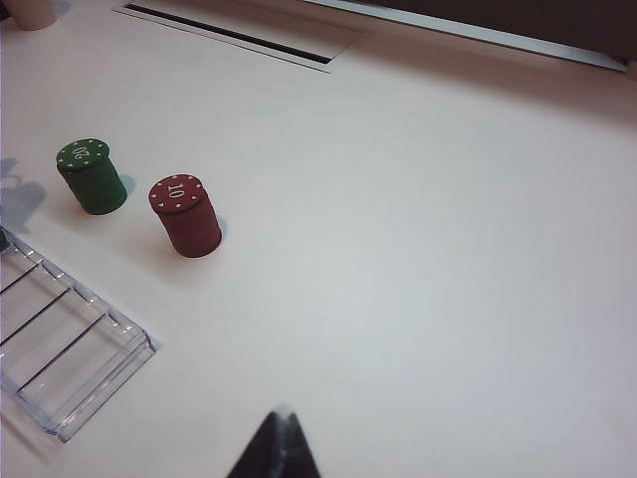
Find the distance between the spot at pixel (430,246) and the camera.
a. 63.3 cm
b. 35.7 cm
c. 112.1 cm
b. 35.7 cm
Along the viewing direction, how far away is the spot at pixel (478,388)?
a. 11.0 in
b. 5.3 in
a. 11.0 in
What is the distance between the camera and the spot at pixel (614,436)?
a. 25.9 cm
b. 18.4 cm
a. 25.9 cm
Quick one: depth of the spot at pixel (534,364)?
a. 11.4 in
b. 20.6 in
a. 11.4 in
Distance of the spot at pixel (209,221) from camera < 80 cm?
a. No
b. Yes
b. Yes
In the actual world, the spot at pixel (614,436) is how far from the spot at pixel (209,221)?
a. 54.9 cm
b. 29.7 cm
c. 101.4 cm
b. 29.7 cm
